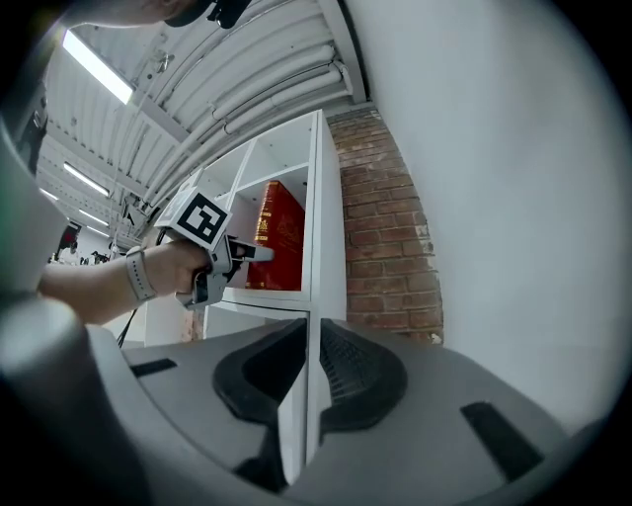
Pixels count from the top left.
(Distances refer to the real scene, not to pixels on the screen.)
- d(the point at (336, 303), the point at (284, 238)): 185 mm.
- point-to-point distance the point at (185, 294)–the point at (241, 214): 321 mm.
- the point at (284, 238) distance to camera: 336 mm.
